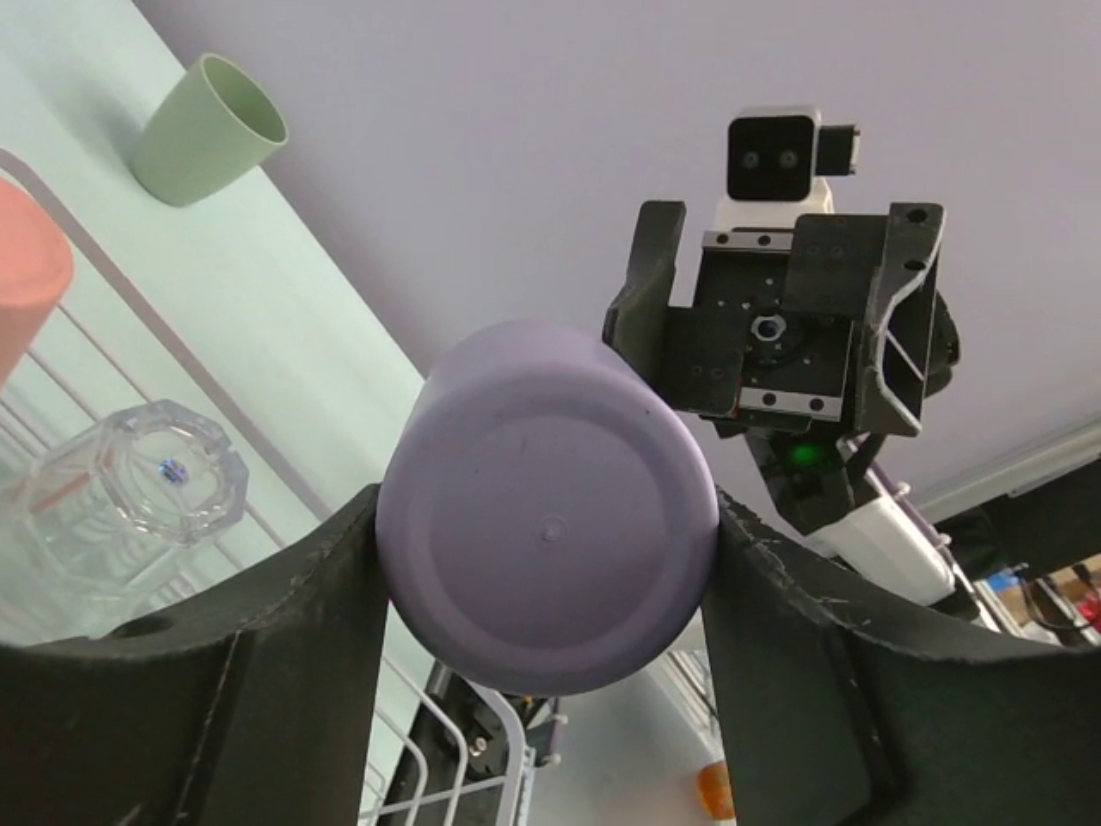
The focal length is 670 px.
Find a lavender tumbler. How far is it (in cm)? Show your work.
Location: (547, 506)
Opposite edges: (397, 450), (706, 585)
Apparent size = √((706 − 397)² + (585 − 450)²) = 337 px
True size ≈ 6.1 cm
Depth = focal length × true size ÷ apparent size = 670 × 6.1 ÷ 337 = 12.1 cm
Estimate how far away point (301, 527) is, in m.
0.489
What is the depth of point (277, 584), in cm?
9.0
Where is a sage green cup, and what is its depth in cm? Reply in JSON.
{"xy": [215, 124], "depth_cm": 48.7}
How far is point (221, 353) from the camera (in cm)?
50.5
